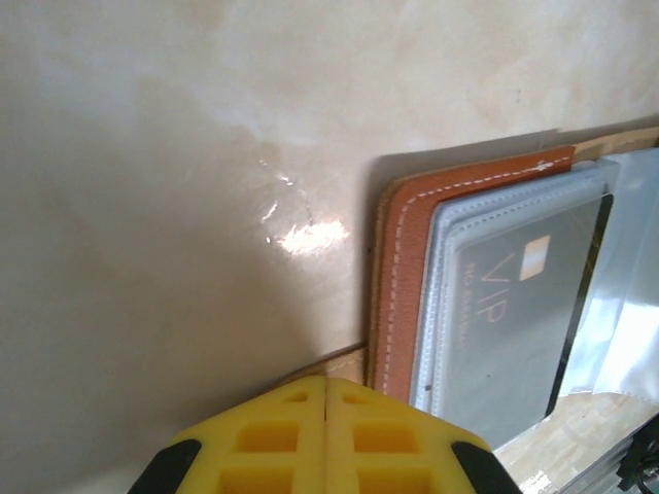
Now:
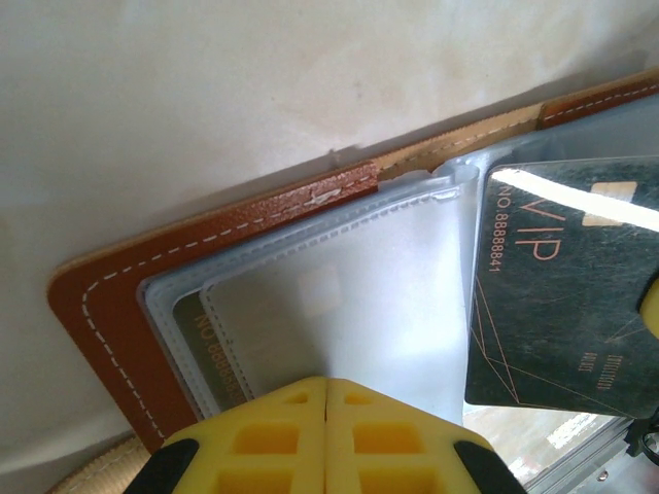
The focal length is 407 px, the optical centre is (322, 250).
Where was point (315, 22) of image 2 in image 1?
[508, 37]
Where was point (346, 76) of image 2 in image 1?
[514, 83]
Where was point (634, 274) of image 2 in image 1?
out of view
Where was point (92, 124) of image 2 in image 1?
[360, 86]
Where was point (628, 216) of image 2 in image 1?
out of view
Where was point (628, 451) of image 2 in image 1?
[620, 485]
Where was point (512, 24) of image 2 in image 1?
[618, 62]
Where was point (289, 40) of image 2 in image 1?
[490, 48]
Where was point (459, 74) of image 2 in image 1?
[580, 96]
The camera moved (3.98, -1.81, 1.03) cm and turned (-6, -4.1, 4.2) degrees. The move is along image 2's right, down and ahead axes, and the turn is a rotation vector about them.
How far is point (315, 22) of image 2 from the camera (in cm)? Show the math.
Same point in image 1: (508, 37)
Lens distortion: small
Corrected for the turn = (508, 37) rotated by (6, 4.1, -4.2) degrees = (539, -46)
Disparity in x = 539 − 315 = 224 px
Pixels from centre = 539 − 322 = 217 px
Depth = (focal length × move right − pixels from centre × move ahead) / disparity = (407 × 3.98 − 217 × 1.03) / 224 = (1619.86 − 223.51) / 224 = 1396.35 / 224 = 6.2 cm
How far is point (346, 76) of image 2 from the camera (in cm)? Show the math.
Same point in image 1: (514, 83)
Lens distortion: small
Corrected for the turn = (514, 83) rotated by (6, 4.1, -4.2) degrees = (547, 7)
Disparity in x = 547 − 346 = 201 px
Pixels from centre = 547 − 322 = 225 px
Depth = (focal length × move right − pixels from centre × move ahead) / disparity = (407 × 3.98 − 225 × 1.03) / 201 = (1619.86 − 231.75) / 201 = 1388.11 / 201 = 6.9 cm
